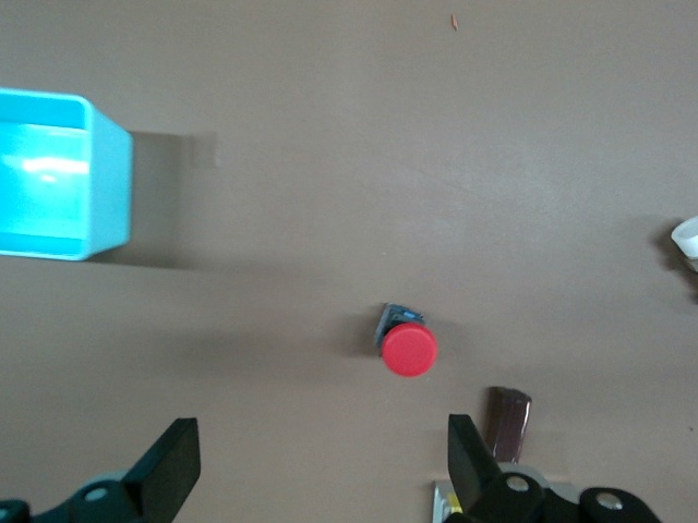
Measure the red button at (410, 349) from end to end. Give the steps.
Actual size ≈ 4.0 cm
Edges: (382, 349), (436, 349)
Apparent size = 436 − 382 = 54 px
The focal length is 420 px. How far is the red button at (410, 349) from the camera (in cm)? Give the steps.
Distance from the camera = focal length × actual size ÷ apparent size = 420 × 4.0 ÷ 54 = 31.1 cm
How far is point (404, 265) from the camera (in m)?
0.366
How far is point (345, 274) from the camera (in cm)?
36.6
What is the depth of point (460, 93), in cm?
35.0
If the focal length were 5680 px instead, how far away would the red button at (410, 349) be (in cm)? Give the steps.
Distance from the camera = focal length × actual size ÷ apparent size = 5680 × 4.0 ÷ 54 = 420.7 cm
